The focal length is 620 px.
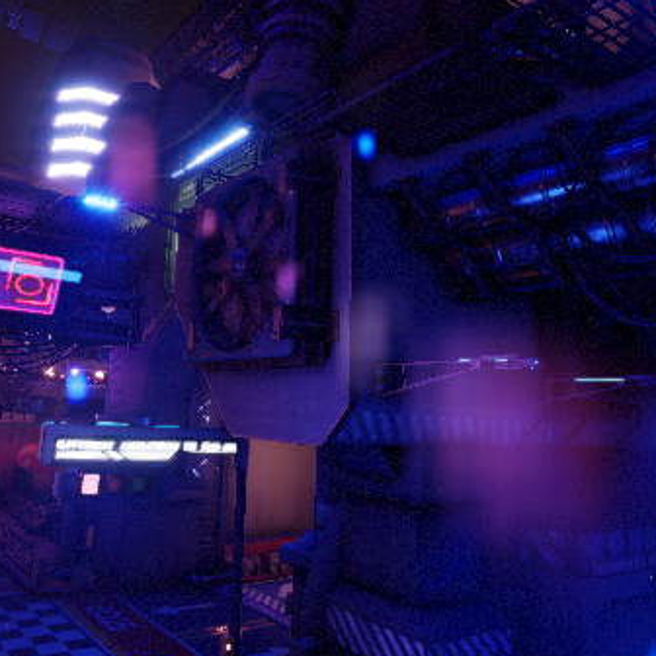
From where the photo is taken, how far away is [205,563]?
104ft

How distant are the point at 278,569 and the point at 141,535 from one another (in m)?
7.61

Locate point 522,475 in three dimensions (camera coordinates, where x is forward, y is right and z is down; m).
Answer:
(18.82, 5.17, 3.88)

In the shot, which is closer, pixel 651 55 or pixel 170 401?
pixel 651 55

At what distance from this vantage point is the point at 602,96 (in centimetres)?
895

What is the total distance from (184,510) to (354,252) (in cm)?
2249

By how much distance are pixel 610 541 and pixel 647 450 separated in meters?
5.95

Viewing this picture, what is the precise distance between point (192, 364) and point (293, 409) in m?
3.16

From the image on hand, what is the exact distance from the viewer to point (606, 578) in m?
16.7

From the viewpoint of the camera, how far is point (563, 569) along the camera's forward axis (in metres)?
17.3

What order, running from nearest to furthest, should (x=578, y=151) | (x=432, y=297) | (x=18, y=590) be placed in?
(x=578, y=151) → (x=432, y=297) → (x=18, y=590)

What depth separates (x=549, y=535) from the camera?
17648 mm

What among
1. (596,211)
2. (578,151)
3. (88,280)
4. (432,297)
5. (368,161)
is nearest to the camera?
(578,151)

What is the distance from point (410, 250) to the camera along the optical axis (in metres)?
13.1

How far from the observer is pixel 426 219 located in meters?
12.0

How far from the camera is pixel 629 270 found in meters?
11.4

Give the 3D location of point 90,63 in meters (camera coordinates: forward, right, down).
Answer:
(53.51, -22.25, -24.85)

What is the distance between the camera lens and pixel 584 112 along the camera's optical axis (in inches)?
363

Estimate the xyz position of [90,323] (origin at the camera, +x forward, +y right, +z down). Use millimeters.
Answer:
(29522, -11700, -304)

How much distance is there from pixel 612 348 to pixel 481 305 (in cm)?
662

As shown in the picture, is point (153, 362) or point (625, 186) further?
point (153, 362)

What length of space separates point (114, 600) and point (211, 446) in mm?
14995

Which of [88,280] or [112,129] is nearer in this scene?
[88,280]
